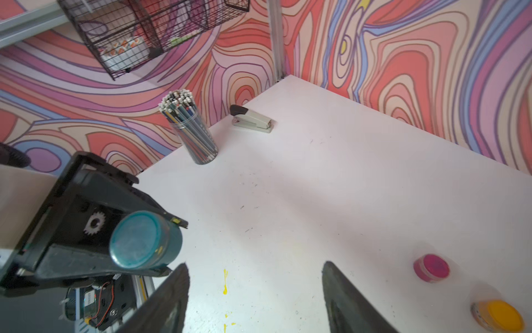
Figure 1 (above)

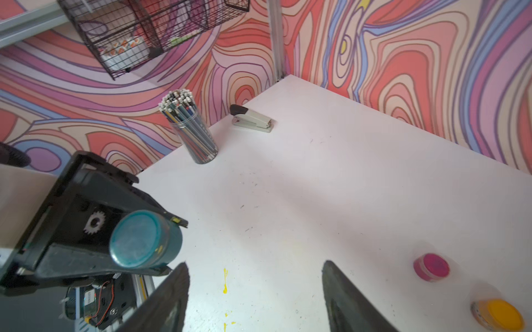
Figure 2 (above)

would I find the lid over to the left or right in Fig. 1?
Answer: Left
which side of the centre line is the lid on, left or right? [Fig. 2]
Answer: Left
